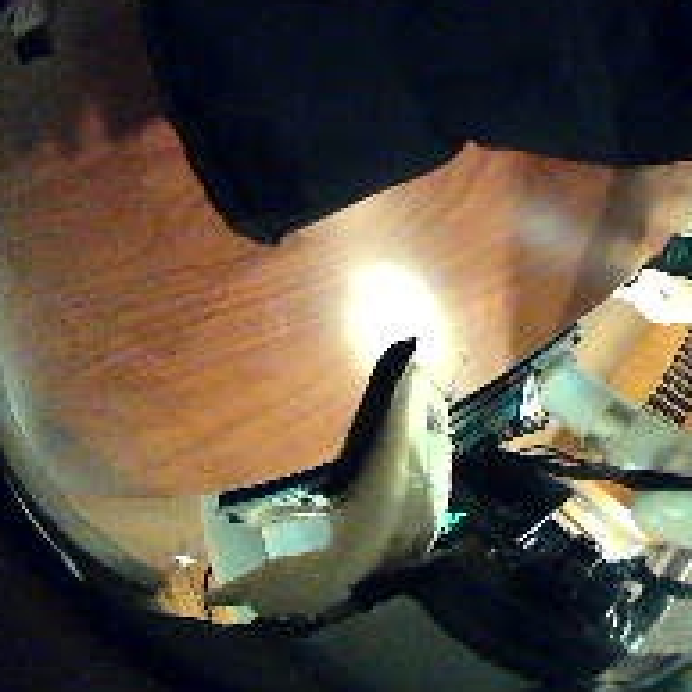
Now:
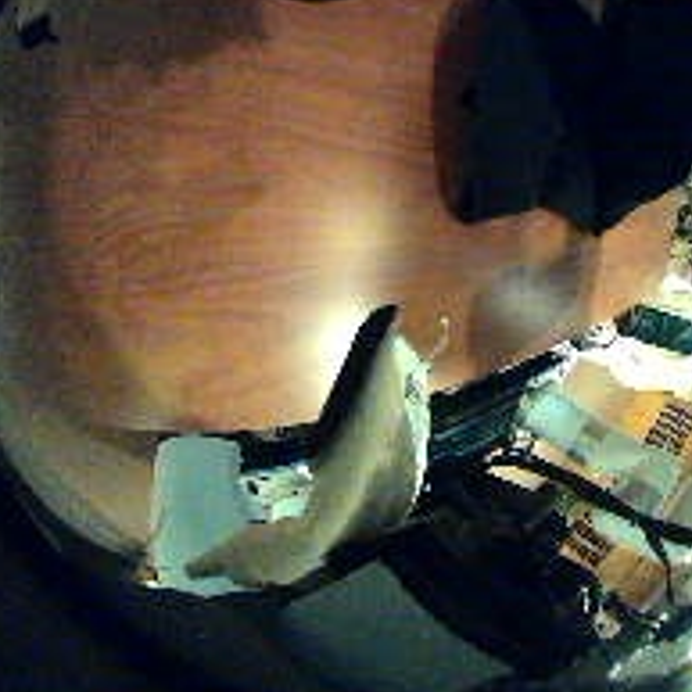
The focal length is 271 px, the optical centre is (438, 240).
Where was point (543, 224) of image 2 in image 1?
[505, 172]
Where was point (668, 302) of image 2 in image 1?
out of view
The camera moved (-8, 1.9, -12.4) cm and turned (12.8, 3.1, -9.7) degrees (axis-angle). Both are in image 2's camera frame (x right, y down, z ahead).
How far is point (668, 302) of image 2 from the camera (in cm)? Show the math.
Match in image 1: out of view, so can't triangulate
Depth by eye ≈ 94.5 cm
